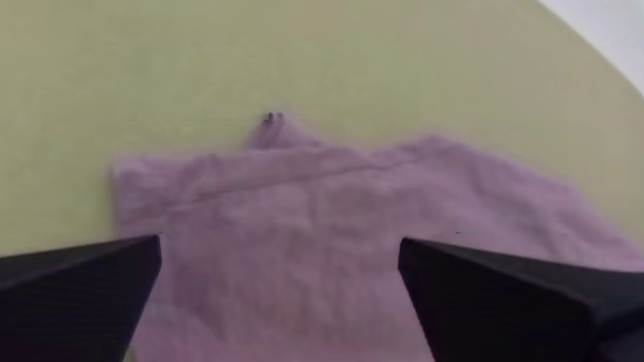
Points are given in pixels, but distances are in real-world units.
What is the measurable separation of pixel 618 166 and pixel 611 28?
1.125 feet

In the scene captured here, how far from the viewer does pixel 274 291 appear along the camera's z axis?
0.216 m

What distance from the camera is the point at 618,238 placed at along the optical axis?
401 millimetres

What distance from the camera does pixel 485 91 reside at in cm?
35.4

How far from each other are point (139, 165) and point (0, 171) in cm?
8.3

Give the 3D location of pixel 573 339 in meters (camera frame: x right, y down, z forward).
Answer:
(0.039, 0.025, 0.050)

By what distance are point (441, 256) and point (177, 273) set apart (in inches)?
5.93

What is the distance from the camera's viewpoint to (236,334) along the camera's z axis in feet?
0.658

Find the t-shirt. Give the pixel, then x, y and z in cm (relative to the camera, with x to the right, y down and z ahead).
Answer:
(295, 290), at (-1.4, 6.2, 22.2)

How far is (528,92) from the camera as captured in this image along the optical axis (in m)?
0.390

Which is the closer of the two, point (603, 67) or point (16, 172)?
point (16, 172)

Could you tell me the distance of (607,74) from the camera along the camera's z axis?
0.544m

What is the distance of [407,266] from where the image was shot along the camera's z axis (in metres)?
0.109

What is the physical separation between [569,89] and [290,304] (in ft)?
1.472

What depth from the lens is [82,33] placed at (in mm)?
211

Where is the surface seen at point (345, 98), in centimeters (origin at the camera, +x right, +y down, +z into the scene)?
(1.7, -5.7, 27.8)

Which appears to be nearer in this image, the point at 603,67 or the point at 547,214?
the point at 547,214
